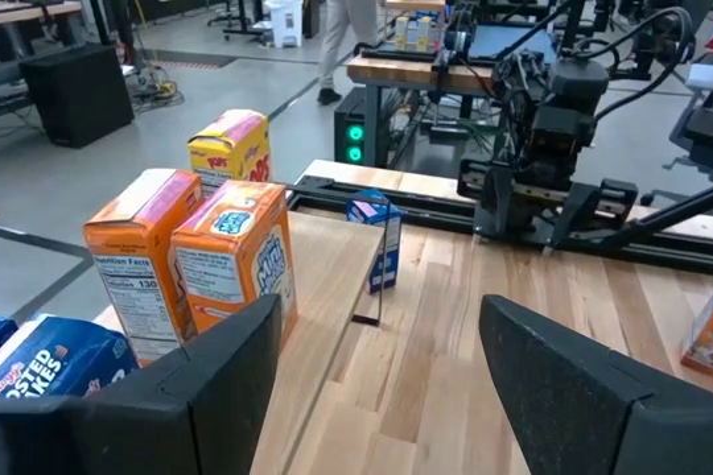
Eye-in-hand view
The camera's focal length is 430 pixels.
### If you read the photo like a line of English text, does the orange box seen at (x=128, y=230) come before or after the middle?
Before.

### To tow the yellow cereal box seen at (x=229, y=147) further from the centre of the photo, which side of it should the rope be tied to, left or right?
Left.

